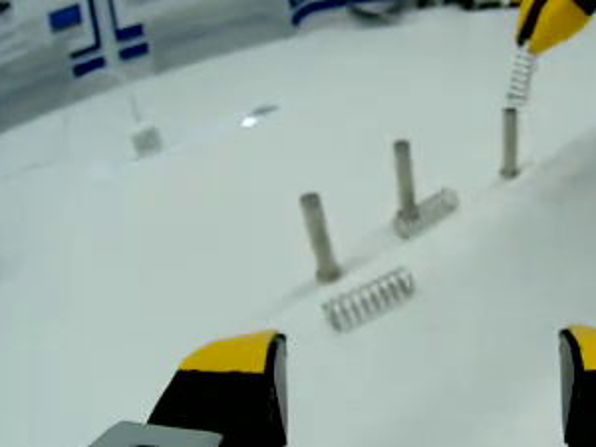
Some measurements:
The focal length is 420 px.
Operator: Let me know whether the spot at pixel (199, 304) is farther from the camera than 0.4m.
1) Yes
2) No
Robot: 2
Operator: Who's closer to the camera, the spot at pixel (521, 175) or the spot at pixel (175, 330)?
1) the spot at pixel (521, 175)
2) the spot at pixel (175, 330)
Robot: 2
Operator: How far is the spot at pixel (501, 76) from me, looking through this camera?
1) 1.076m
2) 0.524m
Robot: 2
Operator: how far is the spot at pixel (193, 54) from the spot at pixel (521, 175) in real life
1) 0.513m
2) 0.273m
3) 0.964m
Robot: 3
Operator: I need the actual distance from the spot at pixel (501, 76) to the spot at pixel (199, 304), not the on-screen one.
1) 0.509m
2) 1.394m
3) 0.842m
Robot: 1
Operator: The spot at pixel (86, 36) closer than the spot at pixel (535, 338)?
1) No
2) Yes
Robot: 1
